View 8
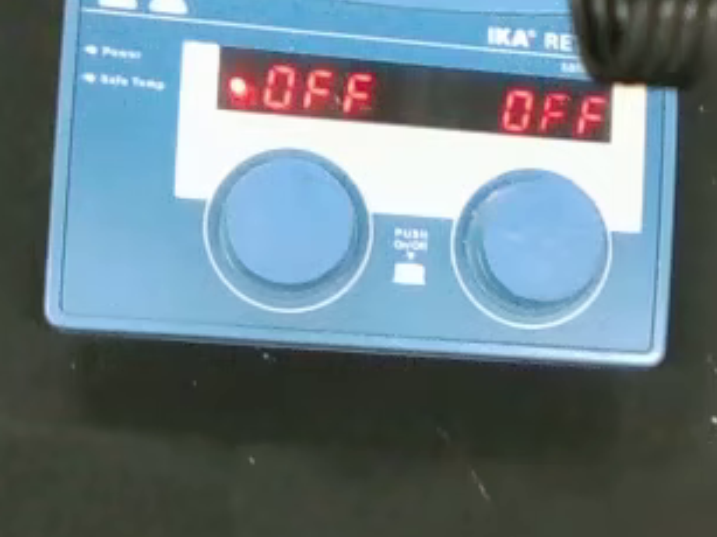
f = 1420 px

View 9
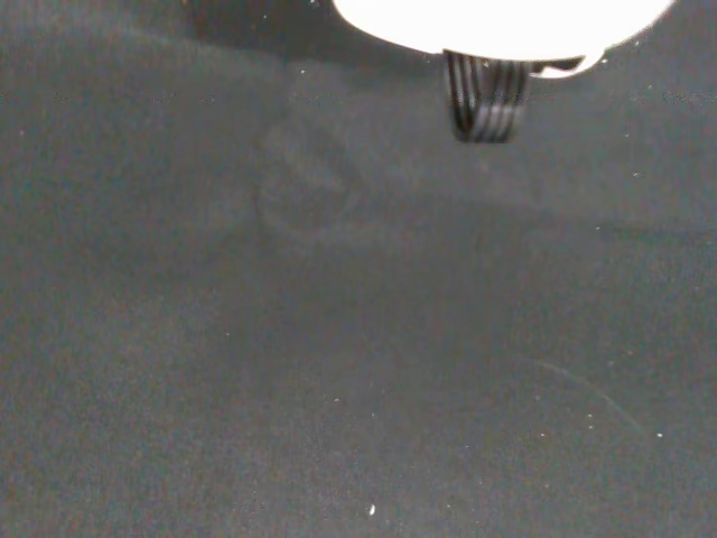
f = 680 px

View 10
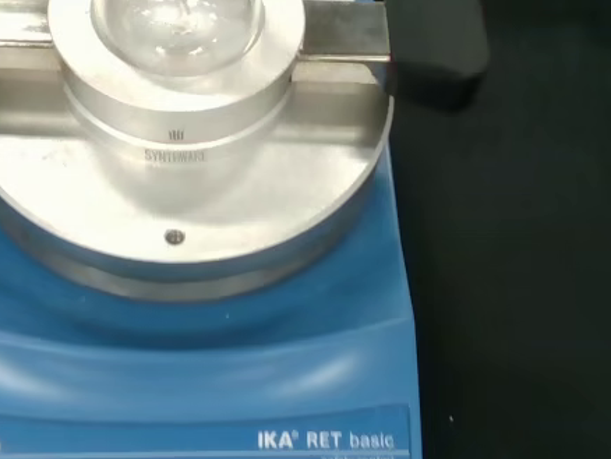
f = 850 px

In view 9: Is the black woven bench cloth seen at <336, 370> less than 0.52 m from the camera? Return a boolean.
true
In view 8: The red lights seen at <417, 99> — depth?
0.373 m
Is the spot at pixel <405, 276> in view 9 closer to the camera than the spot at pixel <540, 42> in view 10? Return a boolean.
true
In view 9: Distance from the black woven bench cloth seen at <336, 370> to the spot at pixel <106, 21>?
0.159 m
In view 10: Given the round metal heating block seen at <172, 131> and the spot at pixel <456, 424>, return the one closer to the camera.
the round metal heating block seen at <172, 131>
